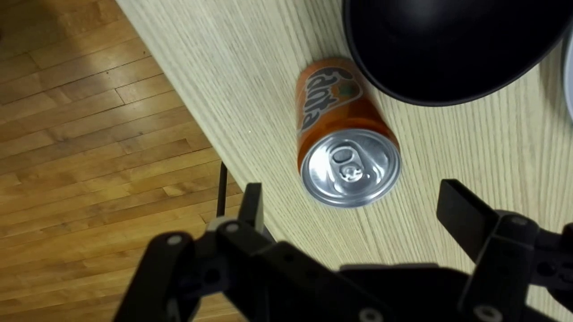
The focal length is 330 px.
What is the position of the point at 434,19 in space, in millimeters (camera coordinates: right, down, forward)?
(95, -90, 214)

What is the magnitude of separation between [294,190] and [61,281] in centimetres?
185.9

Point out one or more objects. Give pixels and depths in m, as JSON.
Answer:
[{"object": "black bowl", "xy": [447, 53], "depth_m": 0.217}, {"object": "worktop", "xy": [402, 219], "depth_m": 0.345}, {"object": "orange Fanta can", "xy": [347, 116], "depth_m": 0.168}]

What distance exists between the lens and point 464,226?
138 mm

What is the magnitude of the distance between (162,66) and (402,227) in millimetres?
281

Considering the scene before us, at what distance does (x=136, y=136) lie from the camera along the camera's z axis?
1.147 metres

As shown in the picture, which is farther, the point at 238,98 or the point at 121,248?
the point at 121,248

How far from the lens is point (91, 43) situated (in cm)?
96.0

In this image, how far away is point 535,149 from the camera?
0.292m

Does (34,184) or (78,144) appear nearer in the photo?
(78,144)

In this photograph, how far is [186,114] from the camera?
1.095 meters

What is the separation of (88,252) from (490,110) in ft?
5.674

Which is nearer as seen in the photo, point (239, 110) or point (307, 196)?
point (239, 110)

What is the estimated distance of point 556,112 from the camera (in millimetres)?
270

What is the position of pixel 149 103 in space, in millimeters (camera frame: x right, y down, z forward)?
(-459, -178, 1072)

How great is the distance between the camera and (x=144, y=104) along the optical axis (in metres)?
1.074

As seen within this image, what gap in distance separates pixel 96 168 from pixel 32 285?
37.88 inches

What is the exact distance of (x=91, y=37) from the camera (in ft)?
3.122
